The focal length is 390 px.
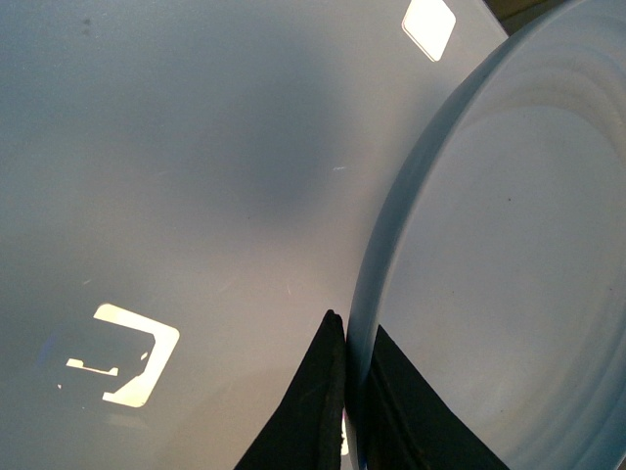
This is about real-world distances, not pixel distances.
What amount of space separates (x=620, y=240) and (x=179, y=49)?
0.315 meters

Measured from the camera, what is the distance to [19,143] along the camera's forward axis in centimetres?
25.4

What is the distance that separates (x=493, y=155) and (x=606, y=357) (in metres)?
0.135

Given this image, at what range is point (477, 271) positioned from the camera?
5.41 inches

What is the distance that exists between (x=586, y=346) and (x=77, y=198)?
0.320m

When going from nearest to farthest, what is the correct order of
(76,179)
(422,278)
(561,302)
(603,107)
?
(422,278), (603,107), (561,302), (76,179)

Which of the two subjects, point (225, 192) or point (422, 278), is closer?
point (422, 278)

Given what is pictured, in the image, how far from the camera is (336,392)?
0.237 ft

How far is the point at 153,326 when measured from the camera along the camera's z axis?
0.991 feet

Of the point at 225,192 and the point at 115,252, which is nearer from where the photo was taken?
the point at 115,252

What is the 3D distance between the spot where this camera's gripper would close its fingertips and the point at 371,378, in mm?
26

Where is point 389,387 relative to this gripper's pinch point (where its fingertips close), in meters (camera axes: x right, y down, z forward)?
(0.006, 0.006, -0.028)

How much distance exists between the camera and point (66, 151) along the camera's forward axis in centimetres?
26.7

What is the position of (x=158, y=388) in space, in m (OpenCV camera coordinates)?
(-0.121, 0.116, 0.306)

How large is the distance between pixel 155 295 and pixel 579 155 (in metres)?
0.283

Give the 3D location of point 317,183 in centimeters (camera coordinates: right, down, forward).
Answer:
(0.5, -5.4, 37.3)

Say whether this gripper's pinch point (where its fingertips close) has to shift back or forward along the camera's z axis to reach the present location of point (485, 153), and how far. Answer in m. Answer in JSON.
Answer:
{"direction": "forward", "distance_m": 0.027}

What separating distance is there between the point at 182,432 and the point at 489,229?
293 millimetres

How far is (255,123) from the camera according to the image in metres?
0.339

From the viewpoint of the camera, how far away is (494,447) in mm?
163

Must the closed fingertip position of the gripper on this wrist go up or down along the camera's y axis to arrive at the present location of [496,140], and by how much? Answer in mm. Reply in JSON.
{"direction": "up", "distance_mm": 55}

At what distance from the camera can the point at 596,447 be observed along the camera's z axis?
0.183 metres

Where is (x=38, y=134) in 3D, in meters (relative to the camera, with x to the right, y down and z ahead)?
(-0.183, -0.071, 0.259)

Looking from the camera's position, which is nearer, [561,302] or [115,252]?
[561,302]

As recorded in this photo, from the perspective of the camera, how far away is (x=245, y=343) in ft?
1.124

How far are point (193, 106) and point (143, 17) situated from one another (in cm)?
7.1

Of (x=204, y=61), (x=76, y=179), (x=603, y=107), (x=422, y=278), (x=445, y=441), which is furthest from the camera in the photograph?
(x=204, y=61)
